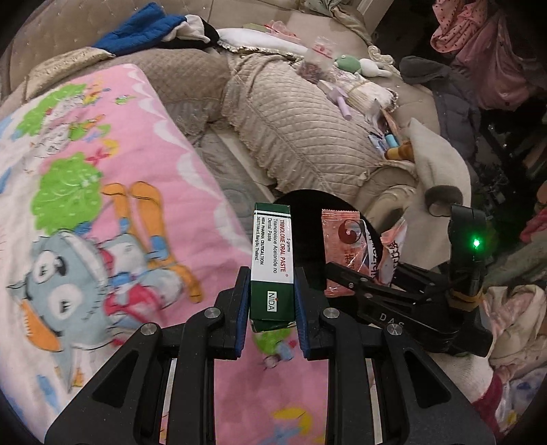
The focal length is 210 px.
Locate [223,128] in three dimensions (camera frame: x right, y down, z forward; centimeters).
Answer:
(-26.4, -53.3, 108.1)

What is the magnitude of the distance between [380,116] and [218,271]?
1.08 meters

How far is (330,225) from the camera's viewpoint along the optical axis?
21.7 centimetres

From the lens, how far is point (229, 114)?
1004 millimetres

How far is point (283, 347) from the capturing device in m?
0.13

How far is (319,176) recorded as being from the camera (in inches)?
27.69

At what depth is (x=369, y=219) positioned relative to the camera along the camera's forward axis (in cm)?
64.4

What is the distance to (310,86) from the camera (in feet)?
2.67

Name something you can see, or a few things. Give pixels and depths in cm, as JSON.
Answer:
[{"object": "beige quilted sofa", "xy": [307, 130], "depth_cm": 69.7}, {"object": "pink cartoon blanket", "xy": [102, 191], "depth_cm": 14.2}, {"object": "black round trash bin", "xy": [307, 205], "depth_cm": 30.0}]

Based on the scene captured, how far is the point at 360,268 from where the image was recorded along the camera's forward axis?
0.654 ft

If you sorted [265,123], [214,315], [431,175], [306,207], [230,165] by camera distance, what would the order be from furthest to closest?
[230,165] → [265,123] → [431,175] → [306,207] → [214,315]

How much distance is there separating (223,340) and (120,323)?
82mm

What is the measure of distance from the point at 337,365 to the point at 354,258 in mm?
165

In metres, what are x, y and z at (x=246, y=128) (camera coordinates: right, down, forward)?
(-0.120, -0.465, 0.956)

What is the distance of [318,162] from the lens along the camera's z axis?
68.9cm

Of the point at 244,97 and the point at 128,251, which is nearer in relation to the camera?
the point at 128,251

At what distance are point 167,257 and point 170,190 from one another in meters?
0.06

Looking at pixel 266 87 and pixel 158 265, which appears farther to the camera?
pixel 266 87
